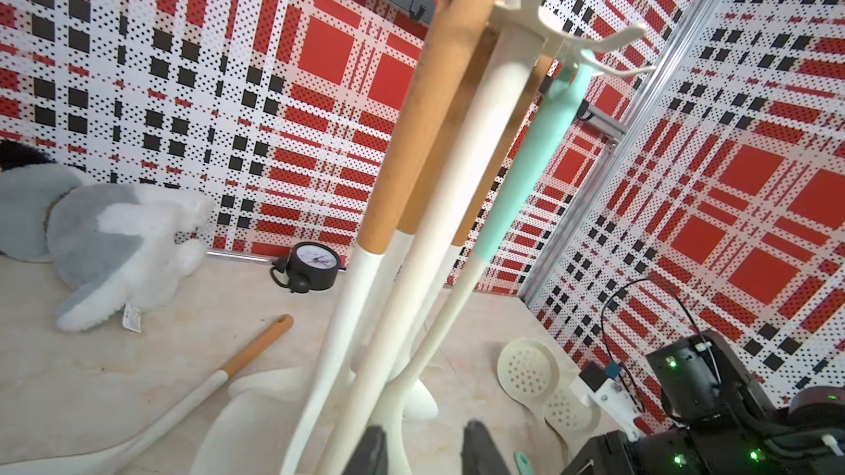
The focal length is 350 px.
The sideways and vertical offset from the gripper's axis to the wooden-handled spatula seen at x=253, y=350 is 8.3 inches to the left and 8.8 inches down.
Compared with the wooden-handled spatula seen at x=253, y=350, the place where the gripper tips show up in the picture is lower.
